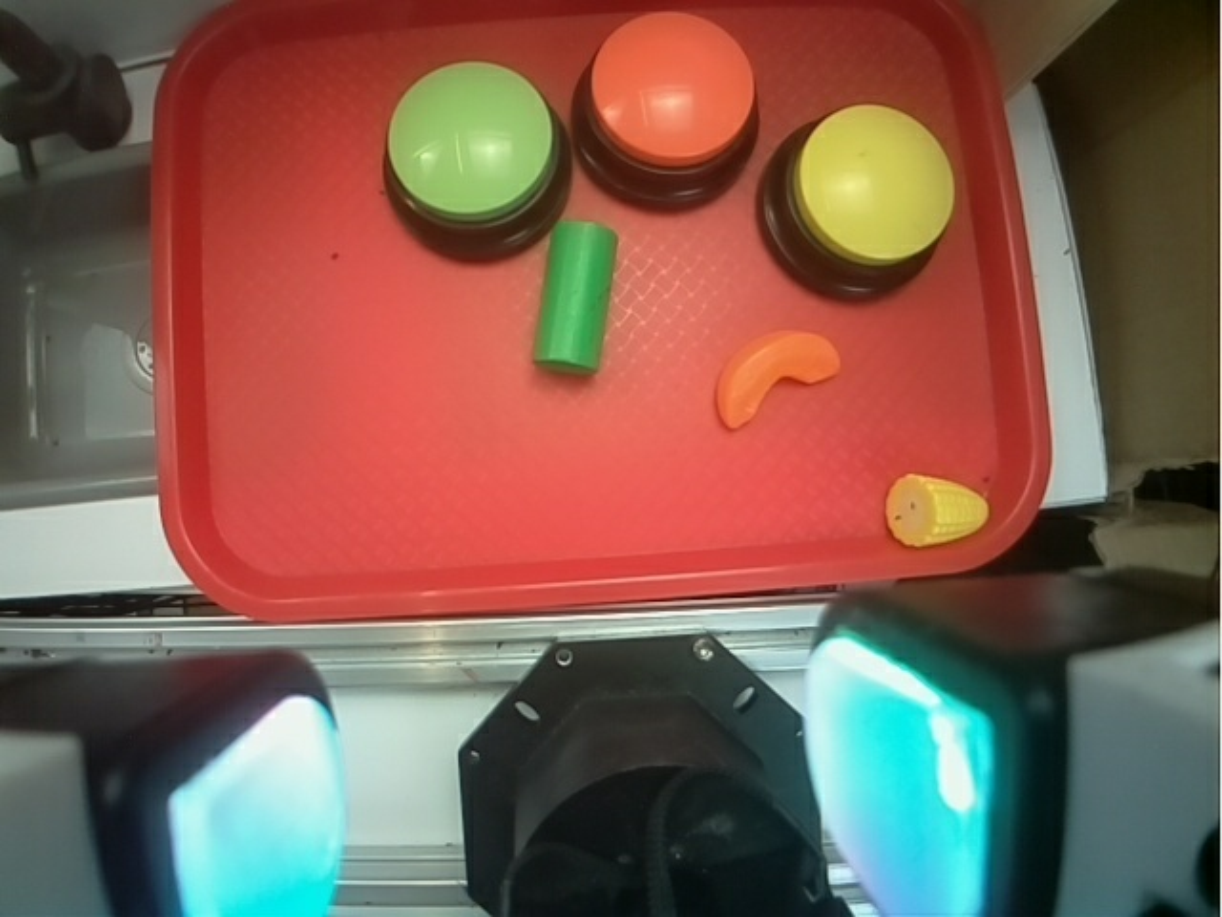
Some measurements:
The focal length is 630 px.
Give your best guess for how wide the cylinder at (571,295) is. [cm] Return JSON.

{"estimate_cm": 3.0}

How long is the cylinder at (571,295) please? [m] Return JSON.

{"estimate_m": 0.065}

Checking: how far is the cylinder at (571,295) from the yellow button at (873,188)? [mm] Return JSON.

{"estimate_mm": 139}

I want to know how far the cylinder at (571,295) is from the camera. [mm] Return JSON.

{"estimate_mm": 273}

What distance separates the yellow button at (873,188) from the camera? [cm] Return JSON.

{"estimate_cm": 26.6}

